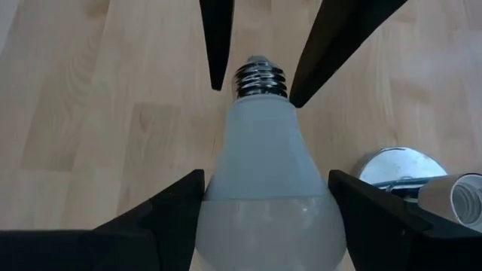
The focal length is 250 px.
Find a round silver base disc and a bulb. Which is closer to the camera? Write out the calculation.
Round silver base disc: at (399, 162), depth ≈ 22.3 cm
Bulb: at (269, 222), depth ≈ 8.0 cm
Depths: 8.0 < 22.3
Closer to the camera: bulb
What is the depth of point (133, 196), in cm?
20.7
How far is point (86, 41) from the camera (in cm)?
24.0
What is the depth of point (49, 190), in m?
0.202
